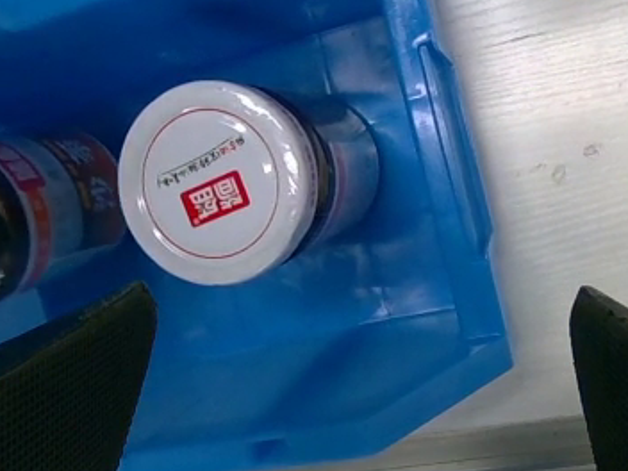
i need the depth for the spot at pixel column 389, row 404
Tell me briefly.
20.4 cm from the camera.
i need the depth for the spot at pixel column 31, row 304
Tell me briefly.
35.2 cm from the camera.
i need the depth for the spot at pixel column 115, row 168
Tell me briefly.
30.6 cm from the camera.
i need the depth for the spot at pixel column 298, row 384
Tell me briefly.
24.7 cm from the camera.
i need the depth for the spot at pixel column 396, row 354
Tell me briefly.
25.2 cm from the camera.
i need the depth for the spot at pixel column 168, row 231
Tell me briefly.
21.8 cm from the camera.
